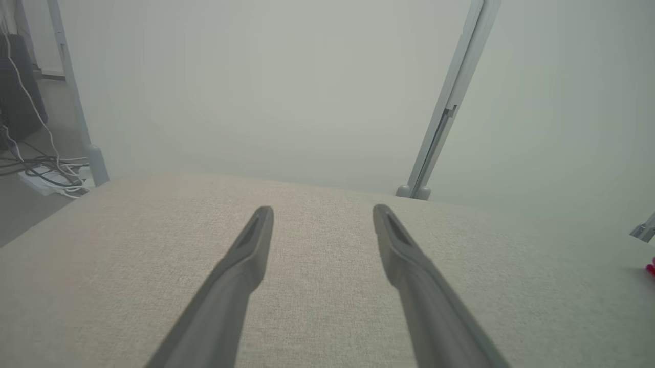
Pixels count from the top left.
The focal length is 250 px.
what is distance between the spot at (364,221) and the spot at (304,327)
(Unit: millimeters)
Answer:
182 mm
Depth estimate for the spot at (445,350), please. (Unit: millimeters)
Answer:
54 mm
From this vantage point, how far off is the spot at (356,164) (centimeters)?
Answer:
77.2 cm
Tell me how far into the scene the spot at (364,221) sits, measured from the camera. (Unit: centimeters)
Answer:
35.4 cm
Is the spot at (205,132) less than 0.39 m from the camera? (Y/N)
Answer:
N
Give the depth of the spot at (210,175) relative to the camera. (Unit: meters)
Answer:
0.430 m
